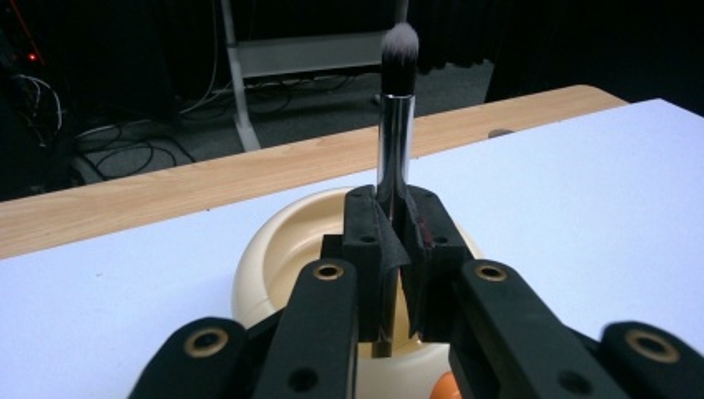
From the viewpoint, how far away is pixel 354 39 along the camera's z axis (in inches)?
62.25

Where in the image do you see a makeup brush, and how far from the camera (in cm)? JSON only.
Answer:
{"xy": [397, 117], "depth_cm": 9.0}

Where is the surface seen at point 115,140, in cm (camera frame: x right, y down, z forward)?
(-103.7, -25.9, 156.5)

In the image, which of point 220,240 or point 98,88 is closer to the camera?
point 220,240

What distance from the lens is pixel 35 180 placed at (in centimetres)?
120.9

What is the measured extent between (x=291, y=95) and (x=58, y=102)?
3.285 feet

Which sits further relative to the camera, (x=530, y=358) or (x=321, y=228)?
(x=321, y=228)

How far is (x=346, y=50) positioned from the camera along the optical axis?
1598mm

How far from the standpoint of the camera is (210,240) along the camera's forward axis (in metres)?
0.27

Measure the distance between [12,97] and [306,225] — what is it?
1581 millimetres

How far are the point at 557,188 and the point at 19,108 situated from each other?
1.64 metres

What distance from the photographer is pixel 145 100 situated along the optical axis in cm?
138.2

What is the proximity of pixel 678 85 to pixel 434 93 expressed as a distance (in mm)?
1141

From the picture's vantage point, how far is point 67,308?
222mm

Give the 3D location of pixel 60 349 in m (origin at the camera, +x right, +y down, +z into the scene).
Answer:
(-0.166, 0.085, 0.203)

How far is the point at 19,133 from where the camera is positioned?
1.12m

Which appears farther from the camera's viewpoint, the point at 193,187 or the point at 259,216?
the point at 193,187

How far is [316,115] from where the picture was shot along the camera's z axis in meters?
1.80
